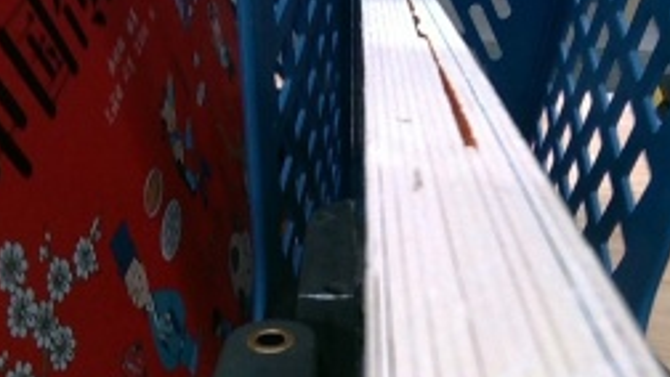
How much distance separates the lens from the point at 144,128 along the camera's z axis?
0.13 m

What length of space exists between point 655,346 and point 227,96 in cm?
19.4

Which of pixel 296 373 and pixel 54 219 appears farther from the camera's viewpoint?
pixel 54 219

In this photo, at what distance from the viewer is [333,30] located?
199 mm

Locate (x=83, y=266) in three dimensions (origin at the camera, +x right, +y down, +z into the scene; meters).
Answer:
(-0.044, 0.014, 0.102)

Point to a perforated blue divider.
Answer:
(275, 65)

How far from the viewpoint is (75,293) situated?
9.9cm

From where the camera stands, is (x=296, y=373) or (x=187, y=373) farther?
(x=187, y=373)

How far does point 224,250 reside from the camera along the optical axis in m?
0.18

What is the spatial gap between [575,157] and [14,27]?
0.496ft

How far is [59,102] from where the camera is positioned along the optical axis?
10.1 centimetres

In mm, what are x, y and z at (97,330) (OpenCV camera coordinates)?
(-43, 26, 104)

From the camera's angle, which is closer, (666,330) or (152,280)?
(152,280)

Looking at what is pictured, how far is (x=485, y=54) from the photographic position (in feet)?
0.77

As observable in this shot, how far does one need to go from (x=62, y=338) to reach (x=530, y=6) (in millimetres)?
193

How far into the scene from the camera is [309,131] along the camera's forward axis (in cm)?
16.5

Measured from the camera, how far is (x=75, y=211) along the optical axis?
0.10 meters

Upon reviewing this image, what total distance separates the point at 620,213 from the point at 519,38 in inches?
4.37

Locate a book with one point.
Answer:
[479,240]
